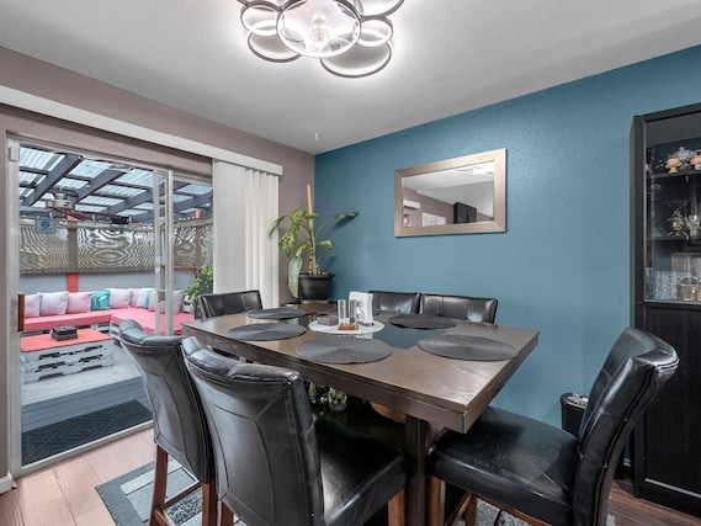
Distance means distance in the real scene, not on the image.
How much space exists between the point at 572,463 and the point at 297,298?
2.65 meters

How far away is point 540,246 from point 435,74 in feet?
4.55

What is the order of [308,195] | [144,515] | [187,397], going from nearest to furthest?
[187,397], [144,515], [308,195]

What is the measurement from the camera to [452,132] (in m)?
2.79

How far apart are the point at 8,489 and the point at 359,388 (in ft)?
7.35

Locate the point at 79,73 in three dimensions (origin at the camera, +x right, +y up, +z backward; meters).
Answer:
(-1.74, 1.21, -2.02)

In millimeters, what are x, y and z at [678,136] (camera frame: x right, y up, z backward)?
(1792, 696, -1898)

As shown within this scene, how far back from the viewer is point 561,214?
2327 mm

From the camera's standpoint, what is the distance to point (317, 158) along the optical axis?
3788mm

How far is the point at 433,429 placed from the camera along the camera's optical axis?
1.21m

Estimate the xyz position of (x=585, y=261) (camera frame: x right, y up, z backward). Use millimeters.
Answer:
(1538, 8, -2240)

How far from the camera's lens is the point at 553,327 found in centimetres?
235

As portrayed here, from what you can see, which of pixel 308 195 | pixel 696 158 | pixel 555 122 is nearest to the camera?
pixel 696 158

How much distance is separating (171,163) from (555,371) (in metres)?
3.22

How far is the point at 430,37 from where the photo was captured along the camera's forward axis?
5.86 feet

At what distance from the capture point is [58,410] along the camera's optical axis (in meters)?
2.63

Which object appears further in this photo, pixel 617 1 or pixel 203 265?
pixel 203 265

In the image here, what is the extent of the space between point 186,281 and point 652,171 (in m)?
3.44

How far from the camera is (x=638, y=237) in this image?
1839 millimetres

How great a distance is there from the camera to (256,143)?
10.4 feet

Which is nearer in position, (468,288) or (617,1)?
(617,1)

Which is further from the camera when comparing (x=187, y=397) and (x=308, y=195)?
(x=308, y=195)

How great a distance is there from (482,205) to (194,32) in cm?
222
